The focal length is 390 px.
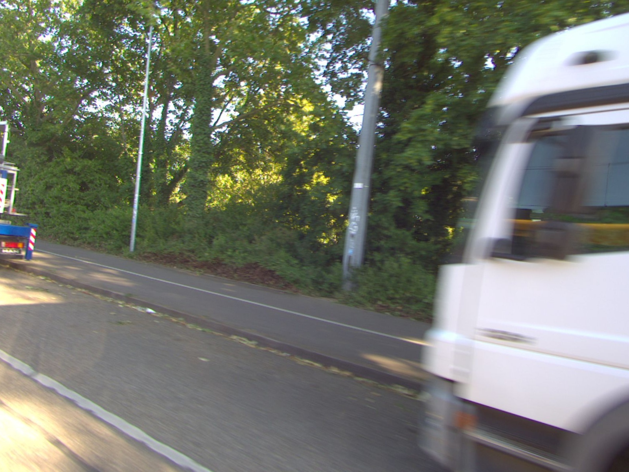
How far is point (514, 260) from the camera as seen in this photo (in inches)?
82.2

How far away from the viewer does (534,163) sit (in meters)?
2.23

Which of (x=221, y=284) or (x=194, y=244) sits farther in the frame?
(x=194, y=244)

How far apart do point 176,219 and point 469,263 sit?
46.2ft

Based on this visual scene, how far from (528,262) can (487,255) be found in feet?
0.69

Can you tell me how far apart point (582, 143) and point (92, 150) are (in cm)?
2435

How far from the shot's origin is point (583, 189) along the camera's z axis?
192 centimetres

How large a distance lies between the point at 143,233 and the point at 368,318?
31.1 feet

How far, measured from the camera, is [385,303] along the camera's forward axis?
874 cm

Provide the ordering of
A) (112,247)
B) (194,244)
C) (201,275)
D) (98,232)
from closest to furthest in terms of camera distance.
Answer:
(201,275) → (194,244) → (112,247) → (98,232)

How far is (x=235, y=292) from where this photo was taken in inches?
360

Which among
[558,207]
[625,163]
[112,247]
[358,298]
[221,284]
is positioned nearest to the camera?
[558,207]

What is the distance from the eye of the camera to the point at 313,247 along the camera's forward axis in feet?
43.8

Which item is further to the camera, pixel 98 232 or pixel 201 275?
pixel 98 232

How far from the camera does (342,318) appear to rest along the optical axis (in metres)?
7.59

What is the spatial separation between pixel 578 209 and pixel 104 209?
1791 centimetres

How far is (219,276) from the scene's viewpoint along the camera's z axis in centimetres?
1113

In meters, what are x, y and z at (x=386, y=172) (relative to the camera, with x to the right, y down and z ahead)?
(1.84, -1.55, 9.98)

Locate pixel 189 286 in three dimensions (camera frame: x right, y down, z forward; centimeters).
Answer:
(-300, 117, 926)

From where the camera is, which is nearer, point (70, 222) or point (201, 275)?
point (201, 275)

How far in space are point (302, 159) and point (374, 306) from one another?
6.51 m

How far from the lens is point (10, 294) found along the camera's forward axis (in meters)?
6.87

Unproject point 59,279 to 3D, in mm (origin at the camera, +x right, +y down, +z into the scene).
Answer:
(-5735, 937, 8651)
